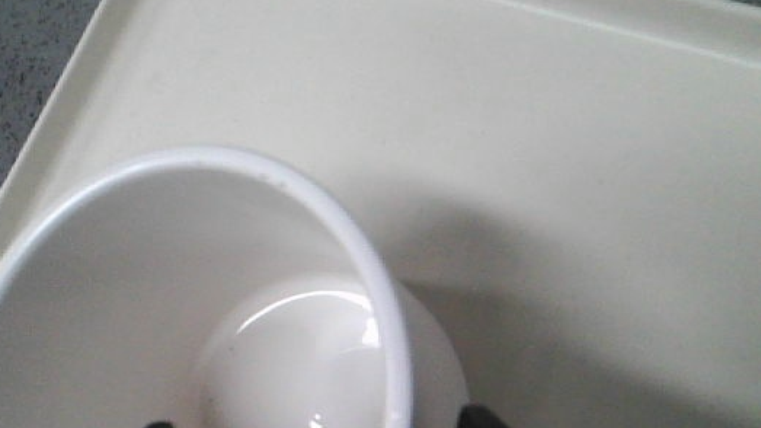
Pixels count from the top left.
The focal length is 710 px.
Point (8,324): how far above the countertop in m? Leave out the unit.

0.084

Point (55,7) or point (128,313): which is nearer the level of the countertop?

point (55,7)

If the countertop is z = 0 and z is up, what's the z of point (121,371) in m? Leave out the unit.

0.044

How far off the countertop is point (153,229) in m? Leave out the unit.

0.067

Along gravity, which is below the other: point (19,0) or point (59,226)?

point (19,0)

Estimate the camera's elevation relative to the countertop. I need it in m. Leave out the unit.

0.199

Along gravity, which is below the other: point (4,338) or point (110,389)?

point (110,389)

